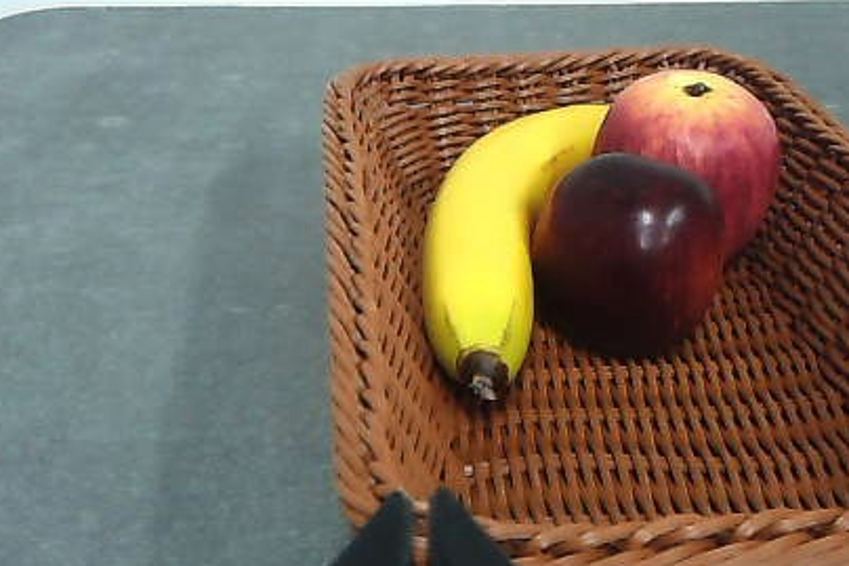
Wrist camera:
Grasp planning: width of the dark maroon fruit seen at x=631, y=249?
around 6.1 centimetres
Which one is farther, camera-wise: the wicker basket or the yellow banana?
the yellow banana
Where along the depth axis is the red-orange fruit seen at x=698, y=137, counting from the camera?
around 33.4 centimetres
